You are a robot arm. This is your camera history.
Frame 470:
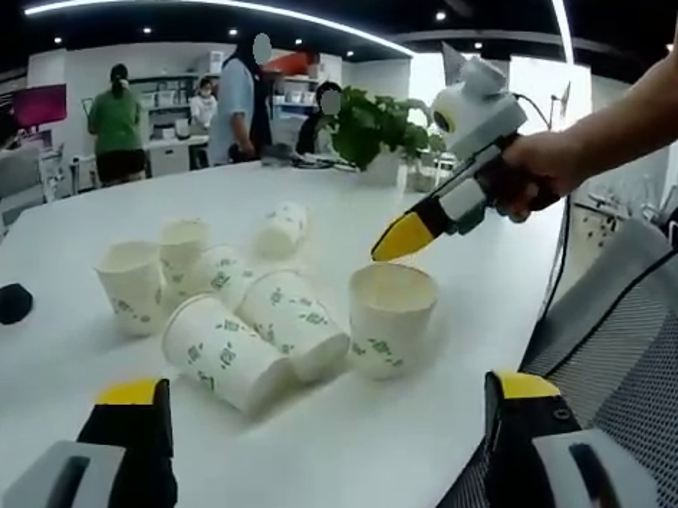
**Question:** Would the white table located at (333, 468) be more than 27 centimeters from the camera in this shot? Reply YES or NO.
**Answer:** NO

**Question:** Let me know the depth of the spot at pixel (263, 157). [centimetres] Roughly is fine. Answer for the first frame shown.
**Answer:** ~113 centimeters

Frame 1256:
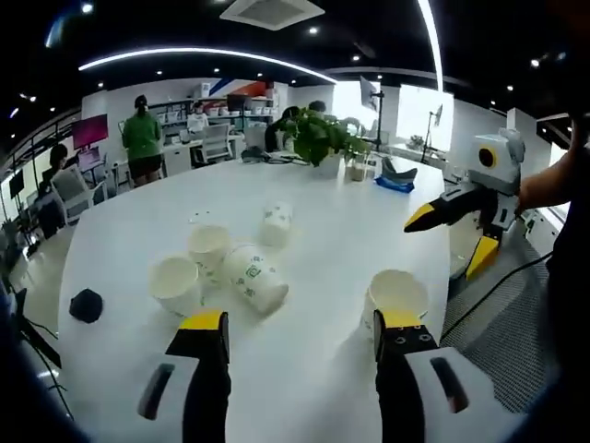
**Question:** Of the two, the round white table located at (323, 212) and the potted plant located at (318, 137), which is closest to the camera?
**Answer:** The round white table

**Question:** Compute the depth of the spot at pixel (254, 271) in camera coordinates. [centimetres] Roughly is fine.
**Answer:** ~24 centimeters

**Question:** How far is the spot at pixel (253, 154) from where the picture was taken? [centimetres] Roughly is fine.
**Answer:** ~106 centimeters

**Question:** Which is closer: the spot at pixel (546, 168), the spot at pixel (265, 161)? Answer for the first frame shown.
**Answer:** The spot at pixel (546, 168)

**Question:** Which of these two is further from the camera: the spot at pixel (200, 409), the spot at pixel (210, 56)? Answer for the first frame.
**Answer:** The spot at pixel (210, 56)

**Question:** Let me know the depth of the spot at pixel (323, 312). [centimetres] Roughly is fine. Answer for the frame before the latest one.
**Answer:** ~24 centimeters

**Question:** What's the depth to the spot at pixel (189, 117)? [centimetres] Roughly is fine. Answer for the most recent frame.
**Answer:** ~325 centimeters

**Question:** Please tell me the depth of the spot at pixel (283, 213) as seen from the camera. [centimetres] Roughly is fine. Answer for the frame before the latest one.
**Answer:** ~45 centimeters

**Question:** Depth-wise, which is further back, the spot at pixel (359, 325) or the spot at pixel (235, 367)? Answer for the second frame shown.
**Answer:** The spot at pixel (359, 325)

